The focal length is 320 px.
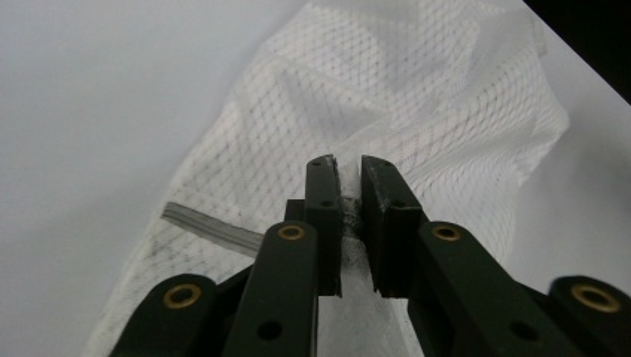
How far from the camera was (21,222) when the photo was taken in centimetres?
13.1

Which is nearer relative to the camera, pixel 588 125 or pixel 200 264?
pixel 200 264

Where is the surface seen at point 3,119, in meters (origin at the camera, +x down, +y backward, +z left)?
(-0.026, -0.143, 0.139)

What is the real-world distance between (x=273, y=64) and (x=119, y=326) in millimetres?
157

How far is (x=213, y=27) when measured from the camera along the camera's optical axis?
20.8 cm

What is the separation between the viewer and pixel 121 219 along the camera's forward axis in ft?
0.47

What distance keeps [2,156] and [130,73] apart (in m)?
0.07

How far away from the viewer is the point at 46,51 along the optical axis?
0.532ft

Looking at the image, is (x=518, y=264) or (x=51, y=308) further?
(x=518, y=264)

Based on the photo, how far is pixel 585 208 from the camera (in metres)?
0.29

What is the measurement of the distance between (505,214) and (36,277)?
0.860 ft

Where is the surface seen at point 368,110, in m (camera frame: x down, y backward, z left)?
(-0.043, -0.205, -0.033)

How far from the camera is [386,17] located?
0.763ft

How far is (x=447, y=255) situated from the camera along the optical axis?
6.5cm

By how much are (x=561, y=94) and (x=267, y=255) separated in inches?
16.53

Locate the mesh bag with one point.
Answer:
(417,95)

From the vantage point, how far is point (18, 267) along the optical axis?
0.411ft

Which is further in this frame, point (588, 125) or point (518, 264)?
point (588, 125)
